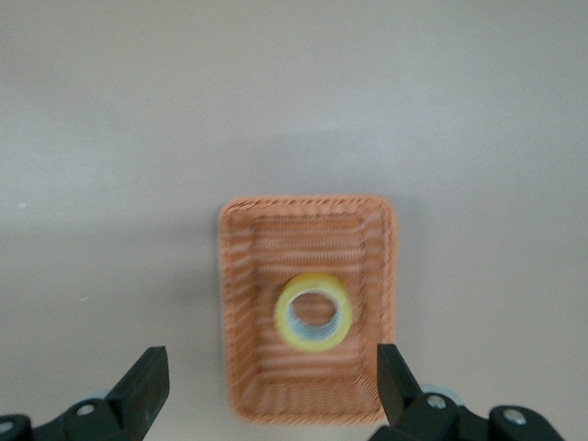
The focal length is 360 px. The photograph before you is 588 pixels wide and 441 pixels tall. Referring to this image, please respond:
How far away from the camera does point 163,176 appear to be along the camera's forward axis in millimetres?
553

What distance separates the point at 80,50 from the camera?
21.07 inches

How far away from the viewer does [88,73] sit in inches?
21.20

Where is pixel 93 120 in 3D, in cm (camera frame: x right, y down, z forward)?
(-31.6, -15.7, 54.8)

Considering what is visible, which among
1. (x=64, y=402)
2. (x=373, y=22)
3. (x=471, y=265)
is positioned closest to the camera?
(x=373, y=22)

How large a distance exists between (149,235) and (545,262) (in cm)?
61.5

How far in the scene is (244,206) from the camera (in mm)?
500

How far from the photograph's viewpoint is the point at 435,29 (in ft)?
1.642

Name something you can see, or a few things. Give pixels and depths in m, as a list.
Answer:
- basket (308, 404): 0.549 m

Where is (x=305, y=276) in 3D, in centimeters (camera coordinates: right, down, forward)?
(1.4, 8.3, 54.7)

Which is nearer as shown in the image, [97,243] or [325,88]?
[325,88]

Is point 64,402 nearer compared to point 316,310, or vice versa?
point 316,310

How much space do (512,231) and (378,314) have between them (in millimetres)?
239

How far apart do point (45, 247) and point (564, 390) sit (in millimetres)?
868

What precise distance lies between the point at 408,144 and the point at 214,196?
30.3 cm

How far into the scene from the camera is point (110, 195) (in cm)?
56.2

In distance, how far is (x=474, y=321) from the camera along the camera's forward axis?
553mm

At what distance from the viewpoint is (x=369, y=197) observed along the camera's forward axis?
47.4 centimetres
